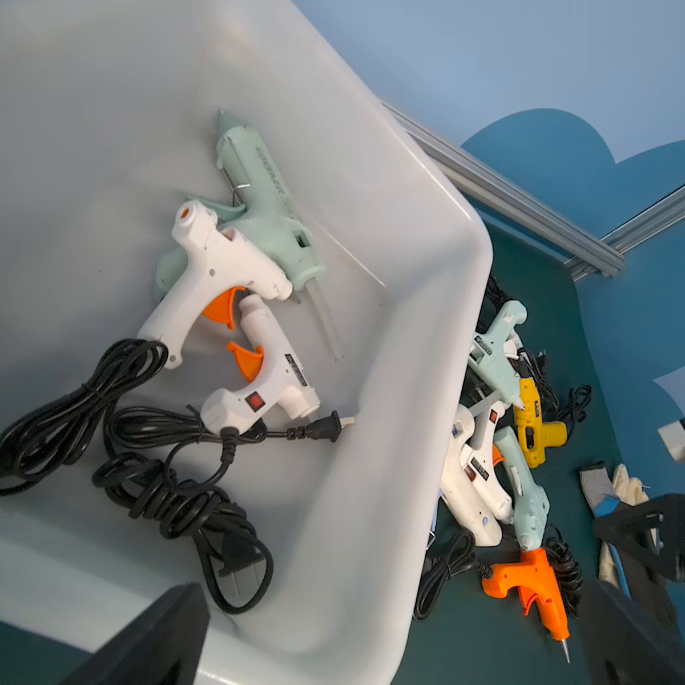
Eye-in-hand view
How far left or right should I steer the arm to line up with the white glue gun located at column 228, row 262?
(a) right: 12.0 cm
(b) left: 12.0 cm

b

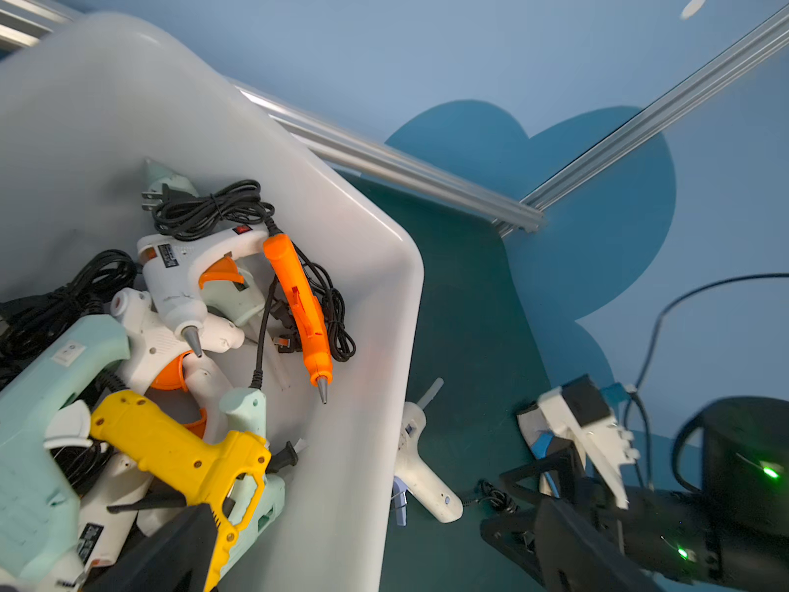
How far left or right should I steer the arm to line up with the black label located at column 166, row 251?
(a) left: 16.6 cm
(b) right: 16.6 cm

a

